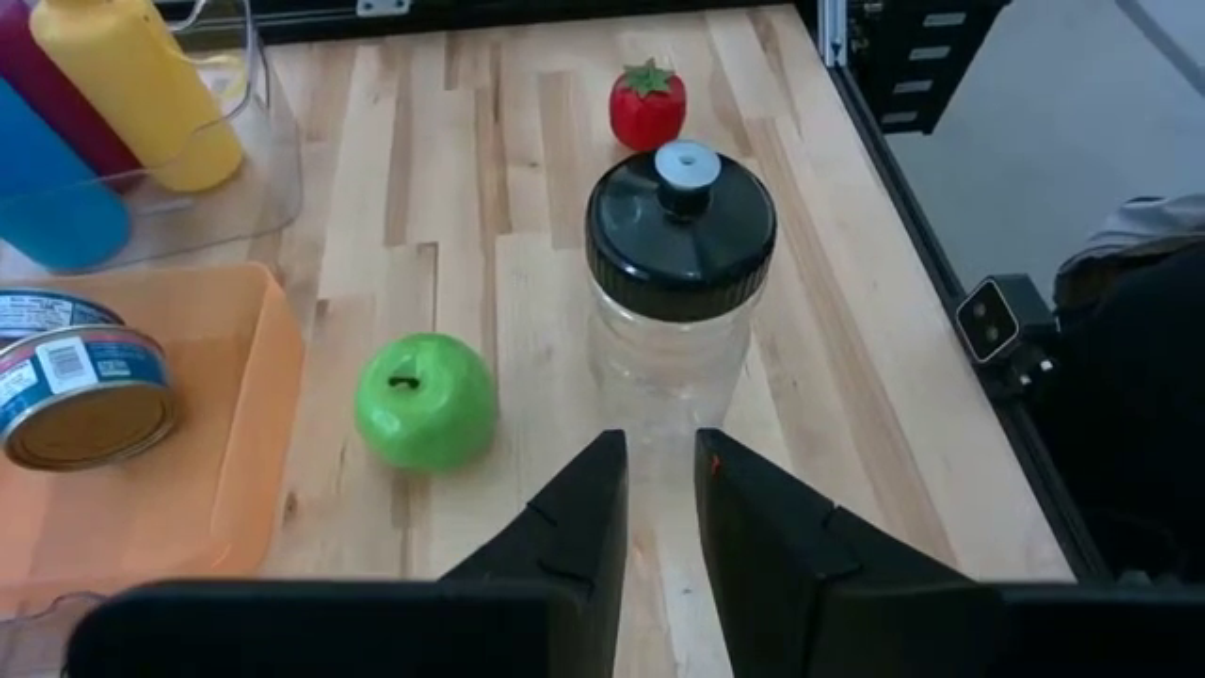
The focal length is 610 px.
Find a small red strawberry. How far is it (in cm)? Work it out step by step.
Location: (646, 104)
Endpoints: (609, 105), (686, 105)
Size in the image = 686 - 609 = 77 px
Actual size ≈ 6.1 cm
Depth = focal length * actual size / size in the image = 610 * 6.1 / 77 = 48.3 cm
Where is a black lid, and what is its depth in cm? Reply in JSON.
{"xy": [680, 215], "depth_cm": 20.3}
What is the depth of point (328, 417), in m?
0.395
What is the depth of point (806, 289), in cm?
44.4
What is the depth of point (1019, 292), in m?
0.377
